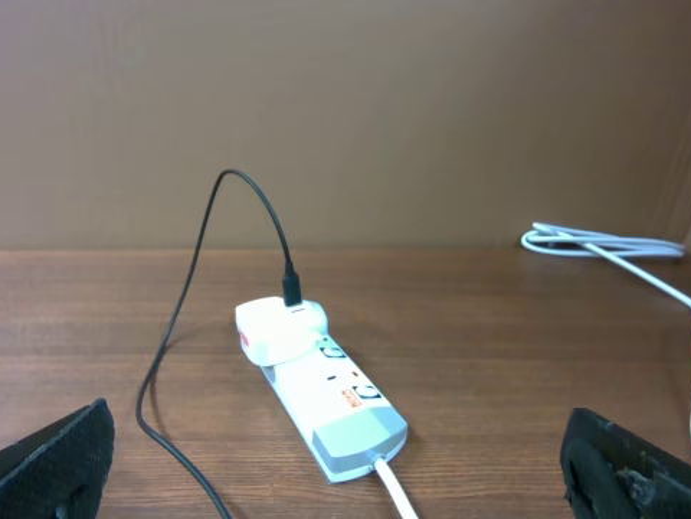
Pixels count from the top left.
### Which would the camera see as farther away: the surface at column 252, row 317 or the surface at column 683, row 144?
the surface at column 683, row 144

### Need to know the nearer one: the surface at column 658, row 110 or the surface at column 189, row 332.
the surface at column 189, row 332

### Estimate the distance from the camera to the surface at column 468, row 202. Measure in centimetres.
roughly 65.0 centimetres

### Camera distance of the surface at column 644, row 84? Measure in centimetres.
roughly 59.9 centimetres

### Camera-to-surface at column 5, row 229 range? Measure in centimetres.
roughly 61.4 centimetres

